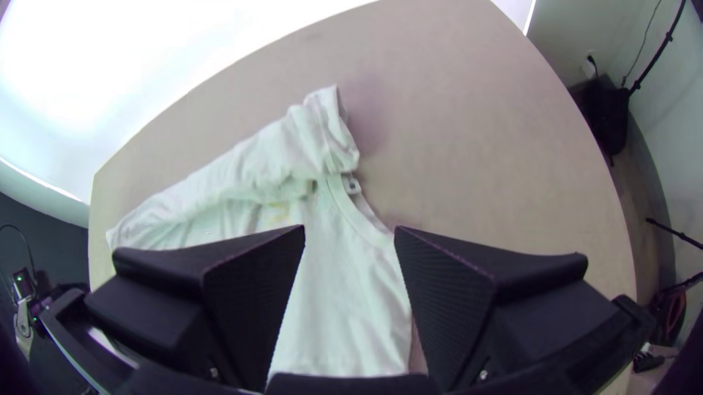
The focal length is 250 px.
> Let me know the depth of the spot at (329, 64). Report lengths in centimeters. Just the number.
33.9
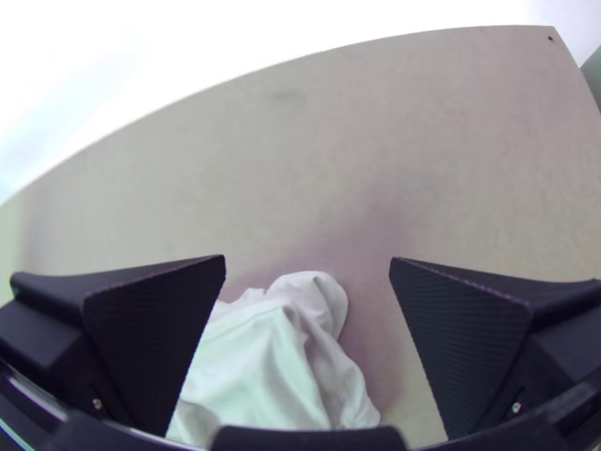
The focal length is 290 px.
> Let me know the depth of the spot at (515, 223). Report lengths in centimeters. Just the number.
17.4
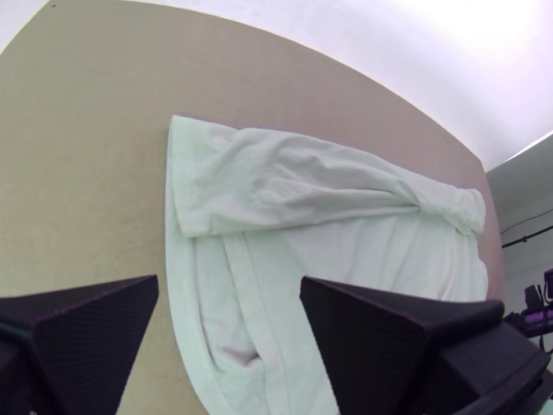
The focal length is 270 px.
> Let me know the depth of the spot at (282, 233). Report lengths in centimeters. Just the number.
26.5
